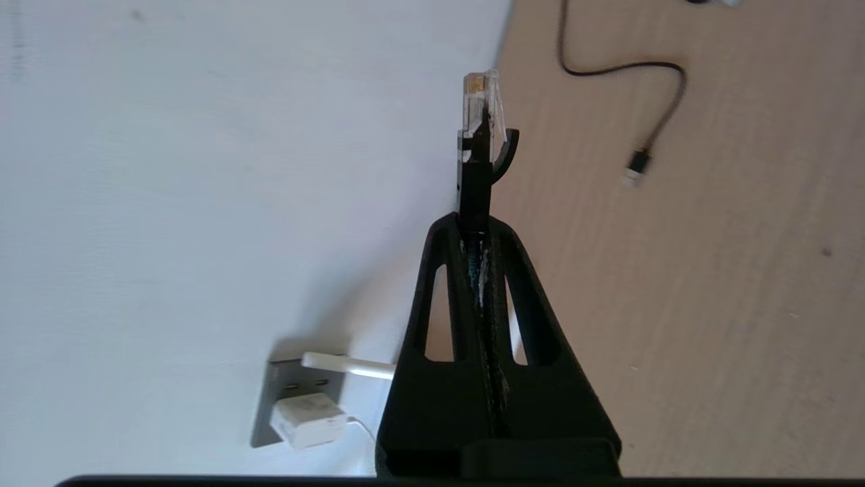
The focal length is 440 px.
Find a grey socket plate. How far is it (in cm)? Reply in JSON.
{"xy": [292, 381], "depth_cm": 42.4}
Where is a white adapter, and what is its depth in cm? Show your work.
Position in the image: (307, 420)
Opposite edges: (273, 429), (342, 411)
Size in pixels = sqrt((342 - 273)^2 + (429 - 411)^2) = 71 px
Real size: about 6.6 cm
Distance from the camera = focal length * real size / size in pixels = 440 * 6.6 / 71 = 40.9 cm
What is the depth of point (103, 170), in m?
0.29
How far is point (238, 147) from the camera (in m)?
0.34
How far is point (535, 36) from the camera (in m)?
0.47
